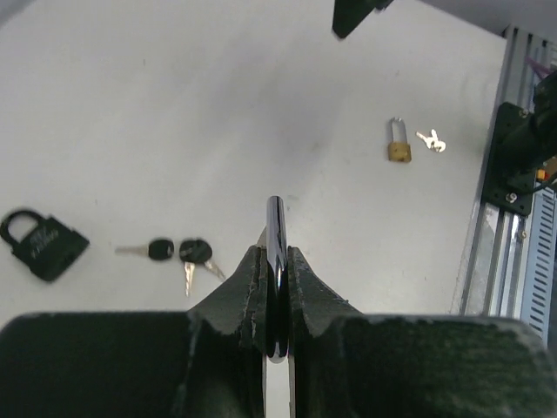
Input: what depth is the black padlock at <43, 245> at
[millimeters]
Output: Roughly 345 mm.
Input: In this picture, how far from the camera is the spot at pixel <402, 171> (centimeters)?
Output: Roughly 47.8 cm.
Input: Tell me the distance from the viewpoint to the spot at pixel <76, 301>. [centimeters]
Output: Roughly 35.2 cm.
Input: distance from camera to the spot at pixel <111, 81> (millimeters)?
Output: Roughly 461 mm.
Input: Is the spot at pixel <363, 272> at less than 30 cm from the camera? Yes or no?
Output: No.
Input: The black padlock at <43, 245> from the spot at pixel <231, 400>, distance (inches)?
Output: Roughly 14.4 in.
